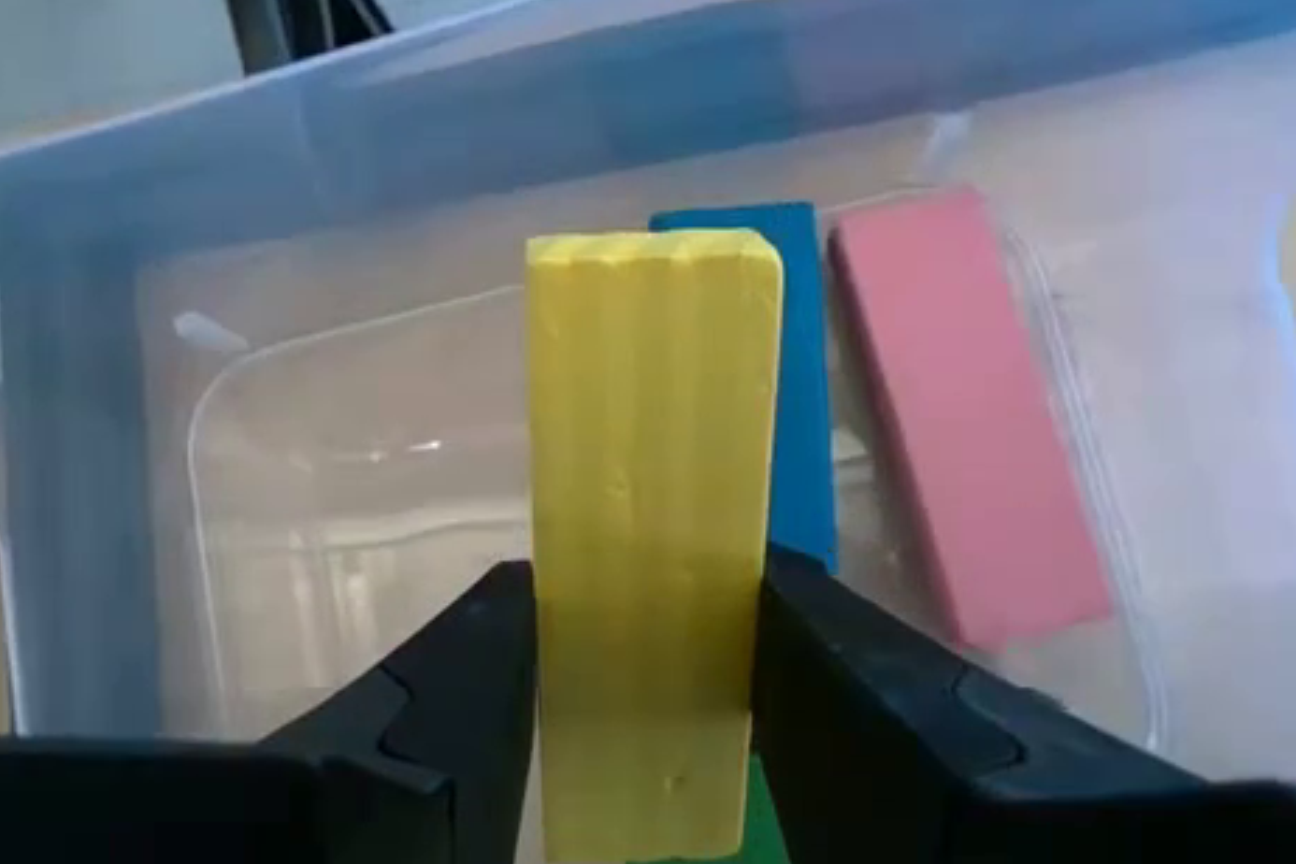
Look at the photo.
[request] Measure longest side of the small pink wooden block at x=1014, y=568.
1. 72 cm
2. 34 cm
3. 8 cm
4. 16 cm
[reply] 3.
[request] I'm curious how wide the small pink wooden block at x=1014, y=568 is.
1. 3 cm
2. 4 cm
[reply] 1.
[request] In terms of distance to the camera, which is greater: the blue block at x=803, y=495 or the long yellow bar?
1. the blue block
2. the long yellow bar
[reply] 1.
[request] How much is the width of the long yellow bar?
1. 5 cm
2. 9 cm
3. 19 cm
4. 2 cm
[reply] 4.
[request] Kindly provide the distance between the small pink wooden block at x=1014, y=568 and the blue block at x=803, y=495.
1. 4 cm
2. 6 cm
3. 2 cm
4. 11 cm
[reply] 1.
